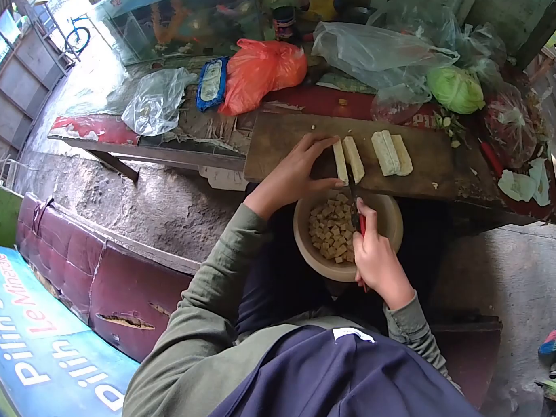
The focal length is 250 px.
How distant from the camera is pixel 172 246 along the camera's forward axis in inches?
48.14

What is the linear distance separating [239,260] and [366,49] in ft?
1.574

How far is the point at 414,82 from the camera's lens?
47.2cm

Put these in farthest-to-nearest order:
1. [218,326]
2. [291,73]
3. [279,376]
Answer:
[291,73] → [218,326] → [279,376]

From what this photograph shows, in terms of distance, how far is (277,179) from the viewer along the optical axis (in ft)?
1.310

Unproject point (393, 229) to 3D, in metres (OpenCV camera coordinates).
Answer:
(0.228, 0.042, 0.453)

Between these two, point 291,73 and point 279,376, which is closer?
point 279,376

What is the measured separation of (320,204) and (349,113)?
8.77 inches

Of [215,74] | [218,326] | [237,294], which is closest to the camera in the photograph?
[218,326]

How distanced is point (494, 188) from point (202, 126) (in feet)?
2.336

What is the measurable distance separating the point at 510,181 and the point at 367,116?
0.386 m

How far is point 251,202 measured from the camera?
0.399 m

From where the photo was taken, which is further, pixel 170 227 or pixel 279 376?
pixel 170 227

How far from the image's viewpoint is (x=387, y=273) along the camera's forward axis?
1.077ft

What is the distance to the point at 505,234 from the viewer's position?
36.64 inches

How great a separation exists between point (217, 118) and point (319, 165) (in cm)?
27.7

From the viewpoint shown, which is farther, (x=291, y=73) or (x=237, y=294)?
(x=291, y=73)

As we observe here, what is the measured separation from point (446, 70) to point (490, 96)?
0.463 feet

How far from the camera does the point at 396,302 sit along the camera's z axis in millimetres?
312

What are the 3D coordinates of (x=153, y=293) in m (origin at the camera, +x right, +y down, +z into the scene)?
(-0.431, 0.284, 0.731)

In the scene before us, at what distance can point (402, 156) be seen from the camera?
42.1 centimetres

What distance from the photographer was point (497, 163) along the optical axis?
1.310 ft

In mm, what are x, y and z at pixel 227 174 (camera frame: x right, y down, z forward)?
(-211, -138, 1007)
